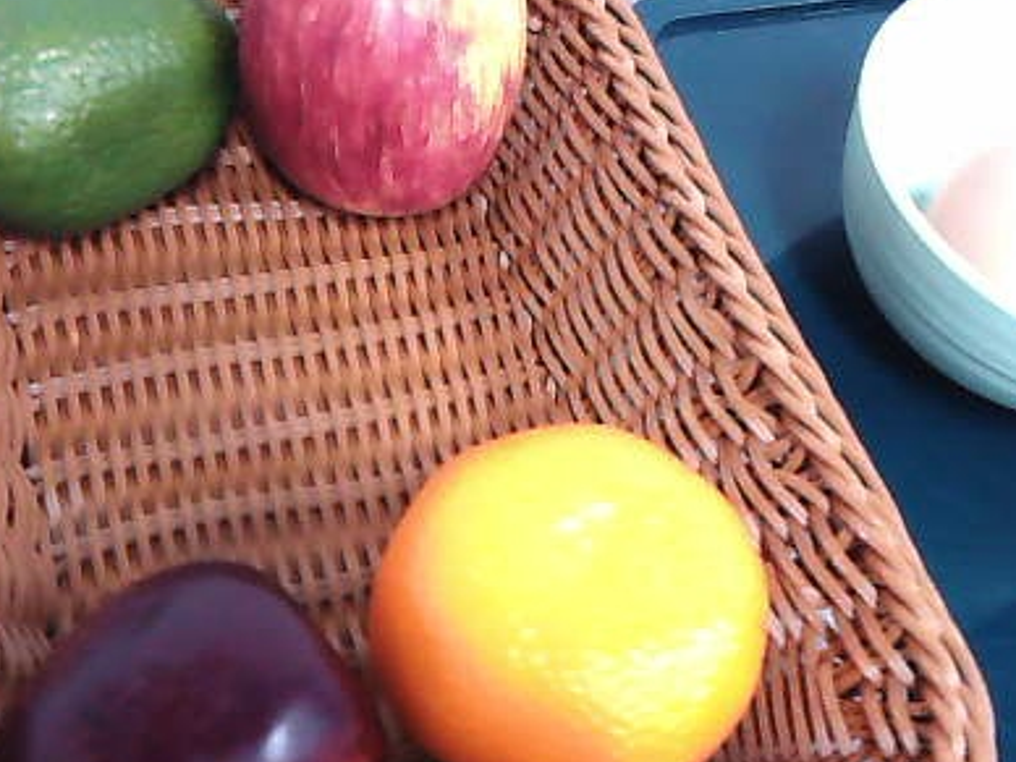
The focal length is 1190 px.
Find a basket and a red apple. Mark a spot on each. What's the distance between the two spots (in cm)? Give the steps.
Basket: pixel (234, 373), depth: about 29.7 cm
Red apple: pixel (386, 22), depth: about 26.5 cm
Offset in the image plane: about 8.4 cm
Depth offset = 29.7 - 26.5 = 3.2 cm
Straight-line distance = sqrt(offset in the image plane^2 + depth offset^2) = sqrt(8.4^2 + 3.2^2) = 9.0 cm
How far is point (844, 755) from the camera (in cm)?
23.2
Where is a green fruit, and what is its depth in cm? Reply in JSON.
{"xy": [77, 92], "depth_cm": 26.8}
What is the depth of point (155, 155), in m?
0.286
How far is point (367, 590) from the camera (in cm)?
27.5
